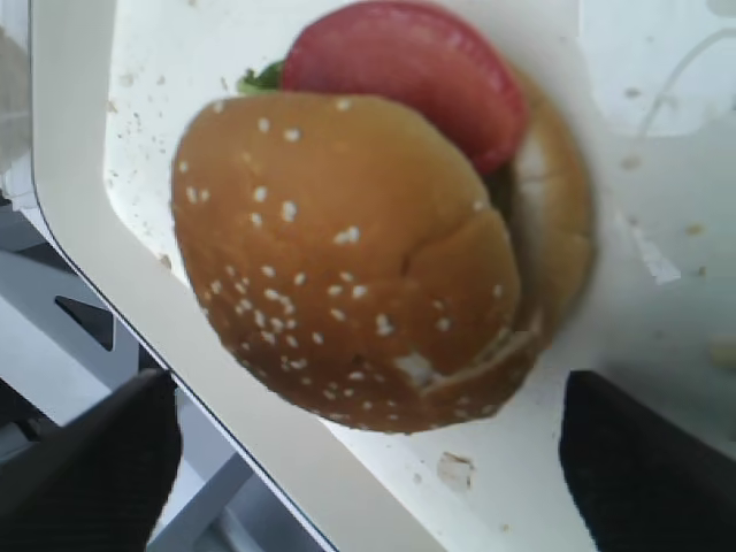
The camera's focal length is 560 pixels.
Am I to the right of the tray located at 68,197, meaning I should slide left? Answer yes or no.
Yes.
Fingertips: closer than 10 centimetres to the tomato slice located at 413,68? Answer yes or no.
Yes.
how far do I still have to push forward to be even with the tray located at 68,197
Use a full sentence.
The axial distance from the jaws to the tray located at 68,197 is 12.5 centimetres.
